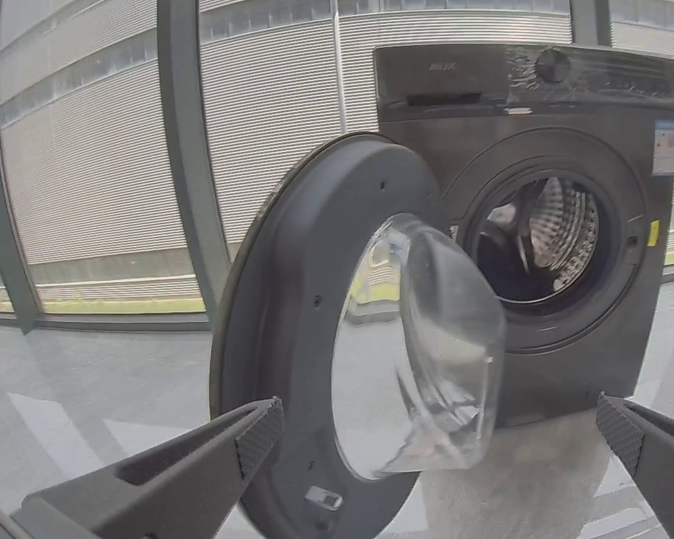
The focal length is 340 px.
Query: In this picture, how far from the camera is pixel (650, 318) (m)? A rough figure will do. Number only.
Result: 0.53
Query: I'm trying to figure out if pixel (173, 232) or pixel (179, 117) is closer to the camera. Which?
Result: pixel (179, 117)
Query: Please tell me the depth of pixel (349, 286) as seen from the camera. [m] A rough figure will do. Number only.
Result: 0.26
